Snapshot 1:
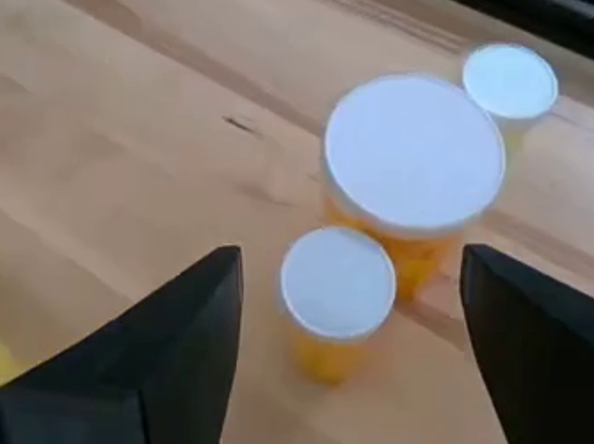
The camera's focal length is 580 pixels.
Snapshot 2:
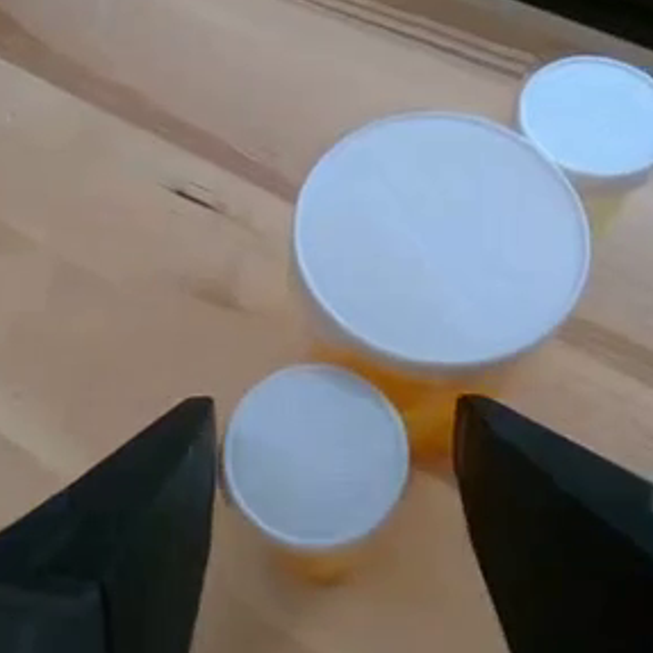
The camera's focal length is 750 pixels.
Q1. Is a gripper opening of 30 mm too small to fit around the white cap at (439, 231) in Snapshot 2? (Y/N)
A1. Y

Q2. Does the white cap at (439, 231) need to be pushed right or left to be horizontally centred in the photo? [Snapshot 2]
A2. left

